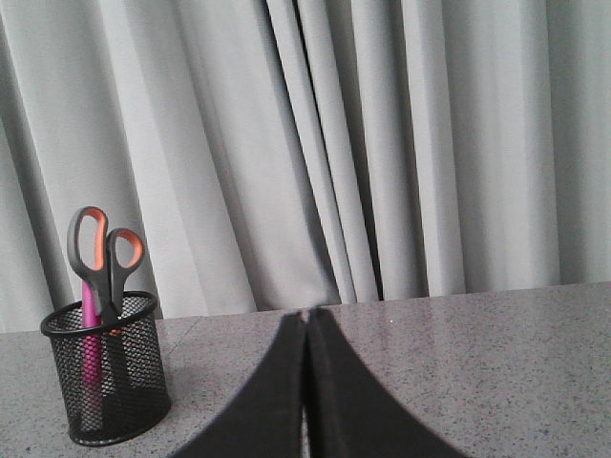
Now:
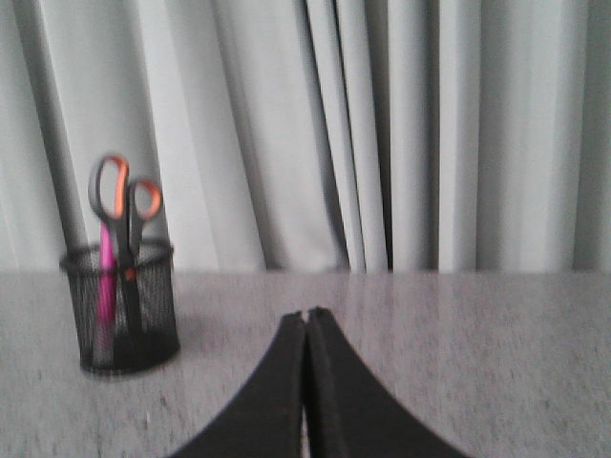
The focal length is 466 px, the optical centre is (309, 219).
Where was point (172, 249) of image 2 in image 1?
[157, 299]
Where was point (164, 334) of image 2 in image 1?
[153, 392]
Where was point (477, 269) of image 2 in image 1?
[468, 292]
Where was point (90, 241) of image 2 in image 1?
[75, 302]
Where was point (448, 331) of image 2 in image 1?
[444, 356]
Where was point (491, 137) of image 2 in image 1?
[465, 157]
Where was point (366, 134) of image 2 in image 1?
[343, 165]
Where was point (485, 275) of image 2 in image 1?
[476, 296]
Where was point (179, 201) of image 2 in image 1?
[162, 249]
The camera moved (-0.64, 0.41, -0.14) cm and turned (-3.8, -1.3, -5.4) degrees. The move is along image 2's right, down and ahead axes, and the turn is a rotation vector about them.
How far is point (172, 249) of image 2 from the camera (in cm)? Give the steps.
Same point in image 1: (157, 299)
Lens distortion: small
With the camera's turn undone = (157, 299) rotated by (3.8, 1.3, 5.4) degrees = (164, 253)
Shift in x = 164 - 172 = -8 px, too small to triangulate
Estimated depth ≈ 40.6 cm
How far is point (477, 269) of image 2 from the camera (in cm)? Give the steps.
Same point in image 1: (468, 292)
Lens distortion: small
With the camera's turn undone = (468, 292) rotated by (3.8, 1.3, 5.4) degrees = (472, 276)
Shift in y = 276 - 269 = 7 px, too small to triangulate
Estimated depth ≈ 62.5 cm
